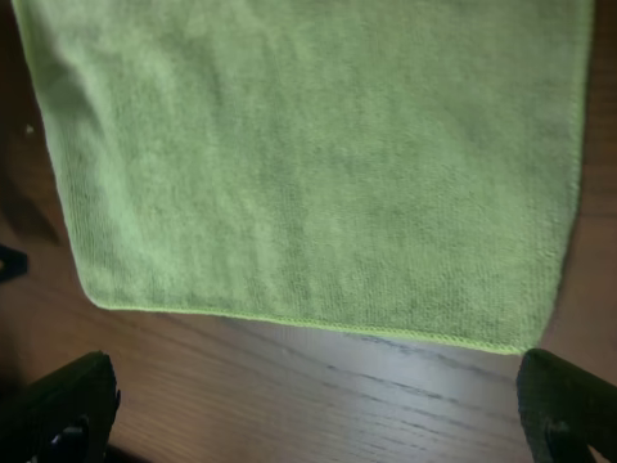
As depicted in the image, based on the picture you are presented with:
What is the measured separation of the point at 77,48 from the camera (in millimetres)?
251

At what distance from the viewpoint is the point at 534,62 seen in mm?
151

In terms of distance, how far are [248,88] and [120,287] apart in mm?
167

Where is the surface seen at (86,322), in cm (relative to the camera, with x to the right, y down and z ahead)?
(-16.6, 6.8, 31.3)

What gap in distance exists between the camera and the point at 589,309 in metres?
0.161

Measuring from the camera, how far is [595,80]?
5.67 inches

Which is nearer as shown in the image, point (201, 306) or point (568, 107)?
point (568, 107)

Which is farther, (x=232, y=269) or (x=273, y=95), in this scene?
(x=232, y=269)

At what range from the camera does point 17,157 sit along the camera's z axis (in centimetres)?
30.4

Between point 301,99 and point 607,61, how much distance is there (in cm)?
11.9

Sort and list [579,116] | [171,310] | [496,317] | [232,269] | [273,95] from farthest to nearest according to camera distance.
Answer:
1. [171,310]
2. [232,269]
3. [273,95]
4. [496,317]
5. [579,116]

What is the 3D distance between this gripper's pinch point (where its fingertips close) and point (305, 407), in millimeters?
156

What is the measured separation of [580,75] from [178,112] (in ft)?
0.612

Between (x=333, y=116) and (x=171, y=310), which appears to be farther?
(x=171, y=310)

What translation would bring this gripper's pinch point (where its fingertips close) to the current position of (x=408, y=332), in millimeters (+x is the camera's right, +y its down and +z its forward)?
(47, 13, 103)

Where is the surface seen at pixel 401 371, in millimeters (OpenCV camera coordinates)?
(46, 69, 205)

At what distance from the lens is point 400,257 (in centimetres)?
19.2

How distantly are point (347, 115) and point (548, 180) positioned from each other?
0.086m

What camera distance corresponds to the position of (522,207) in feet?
0.537

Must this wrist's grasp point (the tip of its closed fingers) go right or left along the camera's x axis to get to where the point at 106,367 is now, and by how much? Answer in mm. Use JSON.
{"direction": "left", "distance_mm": 45}

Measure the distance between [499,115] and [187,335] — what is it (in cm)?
21.6

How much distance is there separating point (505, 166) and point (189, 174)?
16.0cm

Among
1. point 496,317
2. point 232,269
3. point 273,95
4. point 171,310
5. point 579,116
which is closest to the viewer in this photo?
point 579,116

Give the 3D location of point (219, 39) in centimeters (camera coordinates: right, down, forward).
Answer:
(-4.4, -9.6, 20.6)

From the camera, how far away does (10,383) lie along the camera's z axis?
1.282 ft

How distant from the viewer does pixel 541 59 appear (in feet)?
0.491

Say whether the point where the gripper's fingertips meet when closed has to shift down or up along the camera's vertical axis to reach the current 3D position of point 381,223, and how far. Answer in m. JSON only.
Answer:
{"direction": "up", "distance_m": 0.038}
